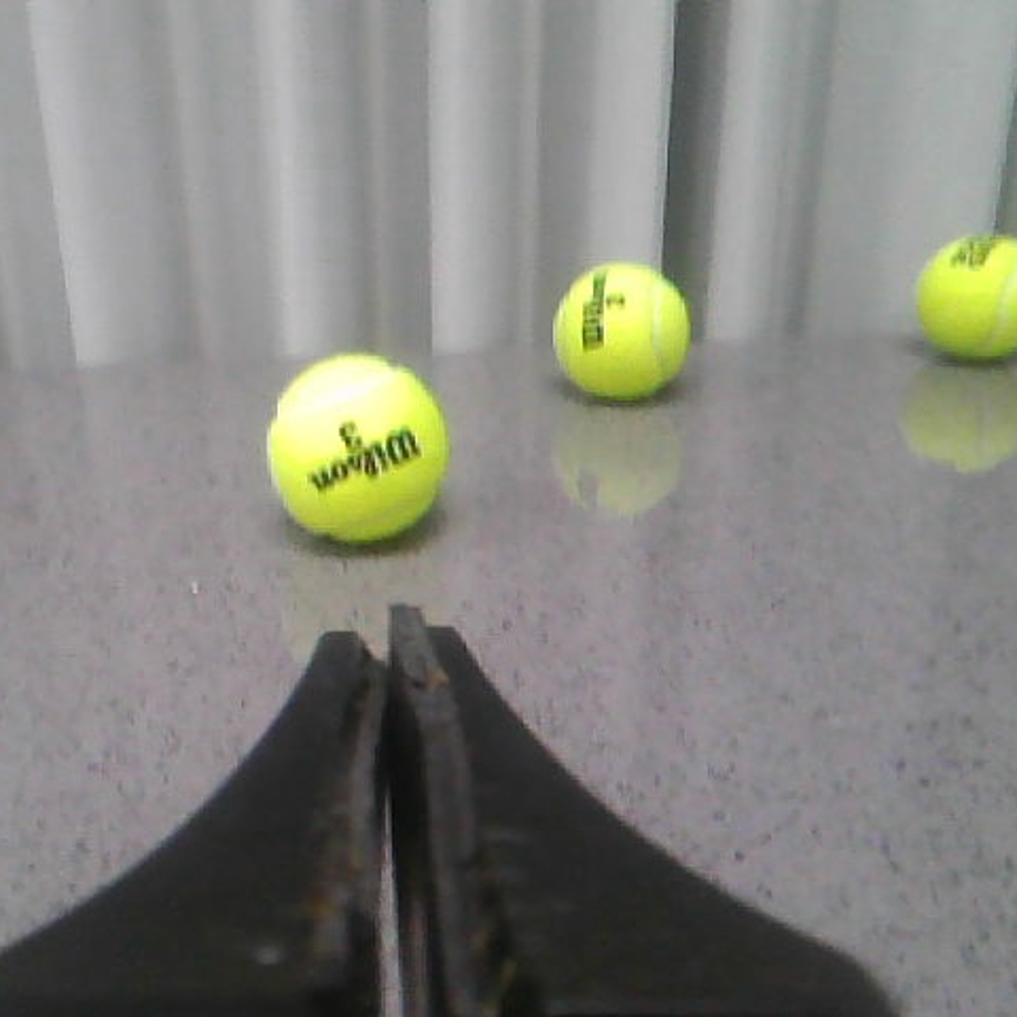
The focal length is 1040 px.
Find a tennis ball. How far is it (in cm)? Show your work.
Location: (354, 433)
Edge pixels: (328, 535), (386, 360)
Size in pixels = √((386 - 328)² + (535 - 360)²) = 184 px
True size ≈ 6.9 cm
Distance = focal length × true size / size in pixels = 1040 × 6.9 / 184 = 39.0 cm
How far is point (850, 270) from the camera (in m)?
0.678
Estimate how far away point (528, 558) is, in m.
0.381
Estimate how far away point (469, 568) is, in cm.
37.6
